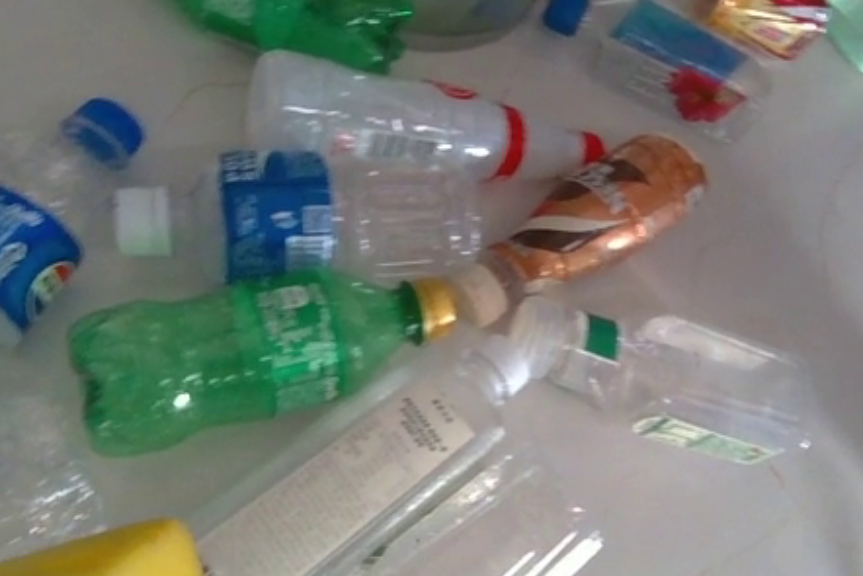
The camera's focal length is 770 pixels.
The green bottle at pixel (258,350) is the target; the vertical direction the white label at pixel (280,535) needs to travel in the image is up.
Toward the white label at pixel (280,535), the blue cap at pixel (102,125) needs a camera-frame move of 4 inches right, 6 inches down and 3 inches back.
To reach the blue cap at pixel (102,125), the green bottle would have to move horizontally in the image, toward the left.
